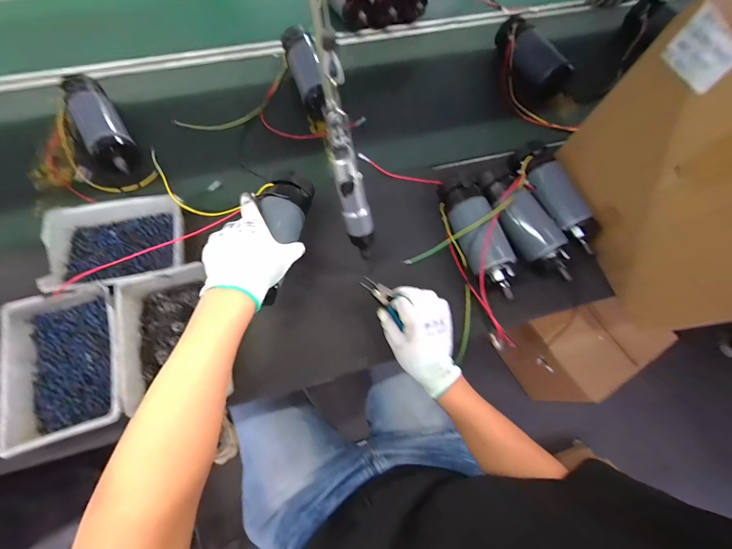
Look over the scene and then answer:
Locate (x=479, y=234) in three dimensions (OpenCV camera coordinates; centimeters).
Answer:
(19.5, -6.8, 53.2)

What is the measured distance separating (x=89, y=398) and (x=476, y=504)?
21.24 inches

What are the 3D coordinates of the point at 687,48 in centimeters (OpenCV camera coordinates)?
(43.6, -30.6, 42.0)

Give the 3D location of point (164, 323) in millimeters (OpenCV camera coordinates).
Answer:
(-313, 76, 485)

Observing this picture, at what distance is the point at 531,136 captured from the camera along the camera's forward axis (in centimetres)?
73.1

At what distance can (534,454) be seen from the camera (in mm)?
437

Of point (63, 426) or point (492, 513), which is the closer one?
point (492, 513)

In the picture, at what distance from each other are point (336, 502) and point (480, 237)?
0.500m

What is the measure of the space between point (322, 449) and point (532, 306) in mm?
485

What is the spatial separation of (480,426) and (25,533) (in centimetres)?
74.9

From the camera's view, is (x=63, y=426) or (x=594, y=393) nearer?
(x=63, y=426)

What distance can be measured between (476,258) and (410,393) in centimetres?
29.4

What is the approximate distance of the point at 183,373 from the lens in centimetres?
28.2

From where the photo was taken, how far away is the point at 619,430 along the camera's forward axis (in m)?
1.537

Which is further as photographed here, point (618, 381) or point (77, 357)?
point (618, 381)

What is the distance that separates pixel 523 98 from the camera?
84.7cm

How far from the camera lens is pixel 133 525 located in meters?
0.226

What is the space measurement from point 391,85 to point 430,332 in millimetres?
688

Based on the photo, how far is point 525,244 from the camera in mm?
541

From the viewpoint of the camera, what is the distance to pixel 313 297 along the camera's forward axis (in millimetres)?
529

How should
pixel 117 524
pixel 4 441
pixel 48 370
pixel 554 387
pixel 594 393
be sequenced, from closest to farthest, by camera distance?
pixel 117 524 < pixel 4 441 < pixel 48 370 < pixel 594 393 < pixel 554 387

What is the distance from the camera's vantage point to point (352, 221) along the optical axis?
0.453 m

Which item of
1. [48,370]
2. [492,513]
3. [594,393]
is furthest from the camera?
[594,393]
